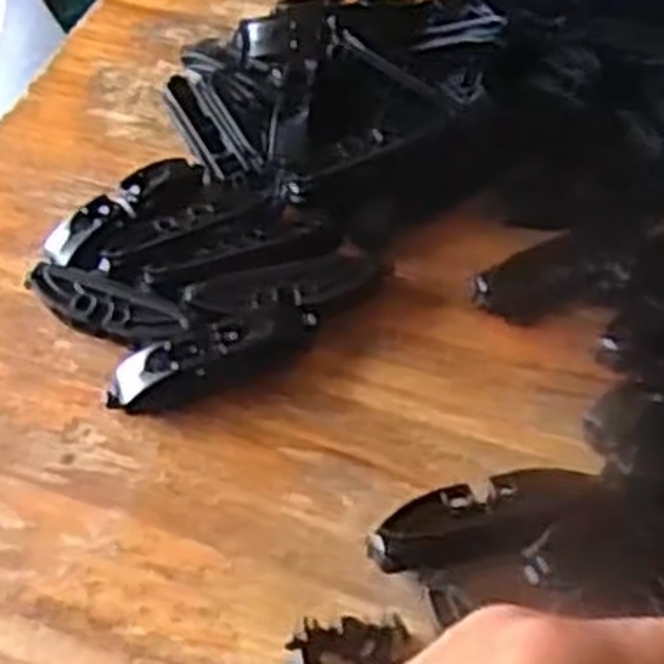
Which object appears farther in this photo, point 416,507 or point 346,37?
point 346,37

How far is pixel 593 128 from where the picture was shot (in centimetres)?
47.2

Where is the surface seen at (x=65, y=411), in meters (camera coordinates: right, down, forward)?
(-0.101, 0.030, 0.416)

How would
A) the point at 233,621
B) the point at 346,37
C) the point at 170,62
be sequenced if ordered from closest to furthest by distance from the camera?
1. the point at 233,621
2. the point at 346,37
3. the point at 170,62

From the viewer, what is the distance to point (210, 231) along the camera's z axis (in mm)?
452

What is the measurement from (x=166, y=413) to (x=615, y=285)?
0.175m

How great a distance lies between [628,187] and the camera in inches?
18.05

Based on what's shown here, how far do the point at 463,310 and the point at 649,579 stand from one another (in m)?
0.127

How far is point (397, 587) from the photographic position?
372 millimetres

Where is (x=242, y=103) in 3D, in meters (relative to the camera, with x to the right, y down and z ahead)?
(-0.041, -0.103, 0.493)

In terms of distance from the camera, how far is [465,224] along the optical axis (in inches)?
18.07

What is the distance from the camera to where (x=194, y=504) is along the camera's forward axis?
39.2 centimetres

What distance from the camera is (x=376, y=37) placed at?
0.501 meters

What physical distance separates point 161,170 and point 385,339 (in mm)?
127

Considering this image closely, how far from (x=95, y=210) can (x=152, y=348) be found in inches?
3.12

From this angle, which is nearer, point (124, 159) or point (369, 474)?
point (369, 474)

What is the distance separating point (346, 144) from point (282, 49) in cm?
8.4

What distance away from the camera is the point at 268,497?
1.292ft

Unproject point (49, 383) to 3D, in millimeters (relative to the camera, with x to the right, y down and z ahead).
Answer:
(-110, 20, 427)

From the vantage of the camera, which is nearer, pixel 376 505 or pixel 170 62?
pixel 376 505

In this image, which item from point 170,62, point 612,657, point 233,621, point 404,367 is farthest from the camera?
point 170,62

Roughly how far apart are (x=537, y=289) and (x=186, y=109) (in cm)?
17.8

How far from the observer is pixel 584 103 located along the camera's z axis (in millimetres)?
476
